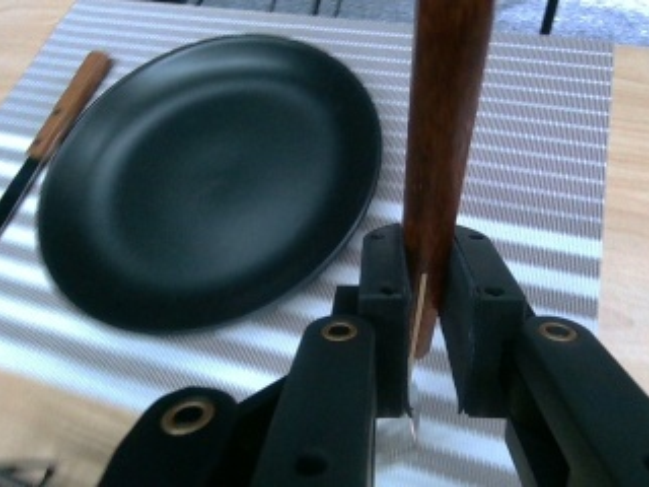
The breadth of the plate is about 213 mm.
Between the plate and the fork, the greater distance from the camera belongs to the plate.
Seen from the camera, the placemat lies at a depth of 267 mm.
